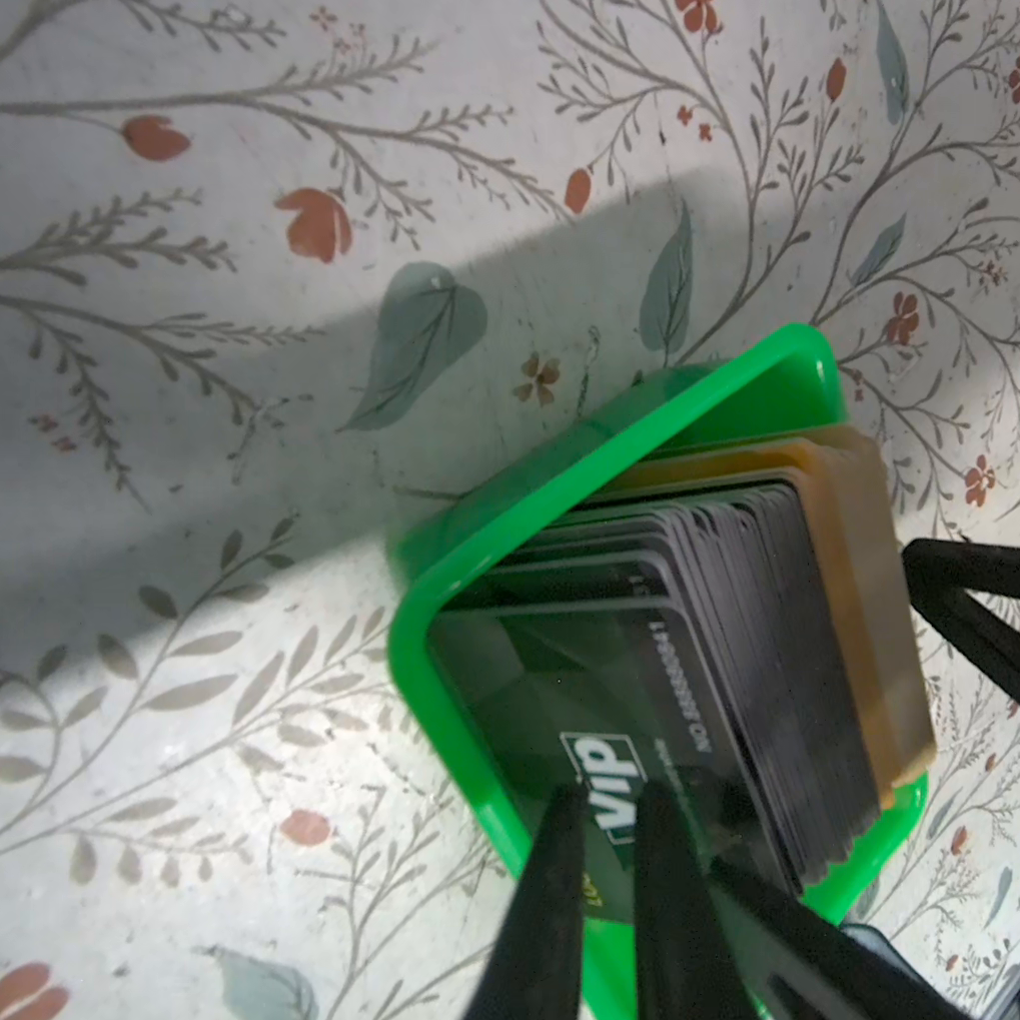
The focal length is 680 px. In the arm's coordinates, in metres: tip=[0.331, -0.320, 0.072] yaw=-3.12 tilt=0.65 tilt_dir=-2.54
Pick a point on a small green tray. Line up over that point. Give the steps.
Small green tray: pixel (690, 415)
Spot straight below the gripper: (454, 668)
Offset right in the picture ≈ 0.027 m
Offset up in the picture ≈ 0.051 m
Picture right, in the arm's axes = (cos(yaw), sin(yaw)) = (cos(-3.12), sin(-3.12)) = (-1.000, -0.022)
Picture up, in the arm's axes = (-sin(yaw), cos(yaw)) = (0.022, -1.000)
Move = offset right × picture right + offset up × picture up = 0.027 × (-1.000, -0.022) + 0.051 × (0.022, -1.000) = (-0.026, -0.052) m
Goal = tip + move = (0.331, -0.320) + (-0.026, -0.052) = (0.305, -0.372) m
Length of the move = √((-0.026)² + (-0.052)²) = 0.058 m
Lined up before the move (within 0.02 m)? 0.058 ≥ 0.02, so no
